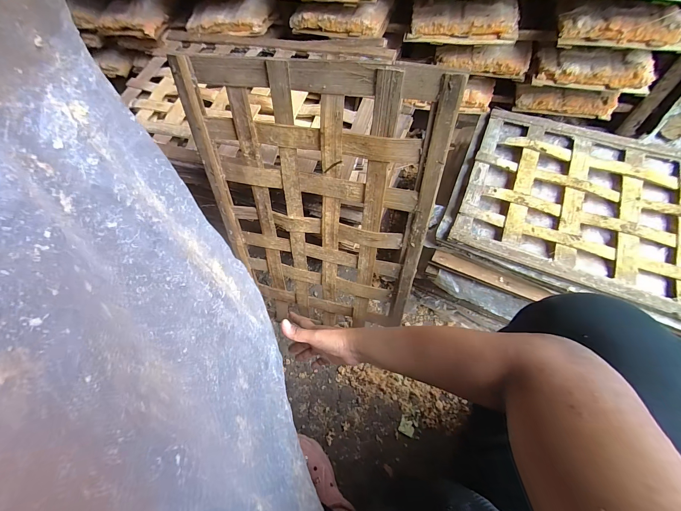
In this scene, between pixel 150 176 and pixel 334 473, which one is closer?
pixel 150 176

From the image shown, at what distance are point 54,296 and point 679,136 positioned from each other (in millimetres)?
1400

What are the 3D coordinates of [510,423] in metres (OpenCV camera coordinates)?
(0.141, 0.139, 0.243)

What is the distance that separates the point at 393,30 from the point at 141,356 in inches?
33.25

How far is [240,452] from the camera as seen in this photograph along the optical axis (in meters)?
0.268

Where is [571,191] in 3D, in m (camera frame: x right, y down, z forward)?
(0.431, -0.120, 0.546)

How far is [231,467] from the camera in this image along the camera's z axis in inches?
9.59

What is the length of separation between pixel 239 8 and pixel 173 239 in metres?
0.773

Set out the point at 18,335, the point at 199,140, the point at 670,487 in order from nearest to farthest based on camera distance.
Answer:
the point at 18,335 → the point at 670,487 → the point at 199,140

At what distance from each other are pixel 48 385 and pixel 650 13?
3.232 ft

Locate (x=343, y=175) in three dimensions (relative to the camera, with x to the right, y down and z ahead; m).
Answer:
(0.004, -0.124, 0.452)

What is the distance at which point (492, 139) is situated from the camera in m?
0.601

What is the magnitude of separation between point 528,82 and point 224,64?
2.323ft

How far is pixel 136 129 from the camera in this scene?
0.216 meters

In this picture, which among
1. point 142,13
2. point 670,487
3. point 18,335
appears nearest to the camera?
point 18,335

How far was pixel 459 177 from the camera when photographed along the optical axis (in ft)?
1.941

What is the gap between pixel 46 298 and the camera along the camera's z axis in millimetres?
143

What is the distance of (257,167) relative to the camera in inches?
17.03

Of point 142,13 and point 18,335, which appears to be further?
point 142,13

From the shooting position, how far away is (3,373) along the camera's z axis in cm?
12.5

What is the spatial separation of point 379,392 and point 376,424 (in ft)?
0.202

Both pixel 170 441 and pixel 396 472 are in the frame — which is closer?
pixel 170 441

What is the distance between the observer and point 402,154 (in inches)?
13.84
